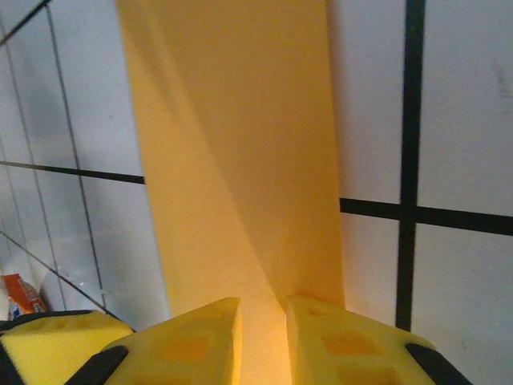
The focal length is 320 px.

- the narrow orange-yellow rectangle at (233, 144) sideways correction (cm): left: 1
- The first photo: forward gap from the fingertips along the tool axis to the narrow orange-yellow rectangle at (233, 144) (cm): 4
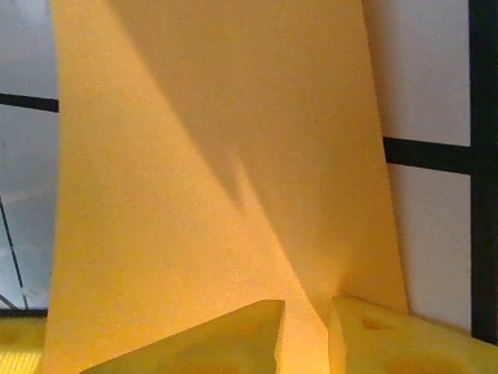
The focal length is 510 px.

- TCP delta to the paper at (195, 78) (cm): left: 2, then up: 4, then forward: 3
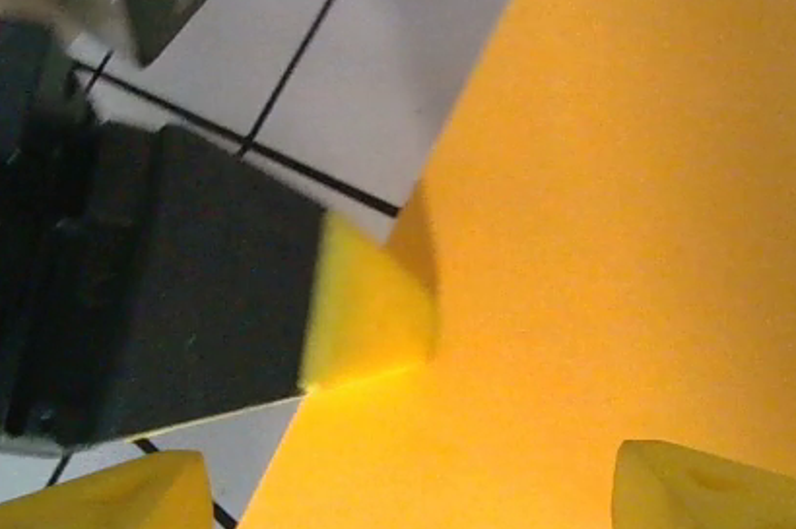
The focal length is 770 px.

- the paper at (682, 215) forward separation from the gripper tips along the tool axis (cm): 10
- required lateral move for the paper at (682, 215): right
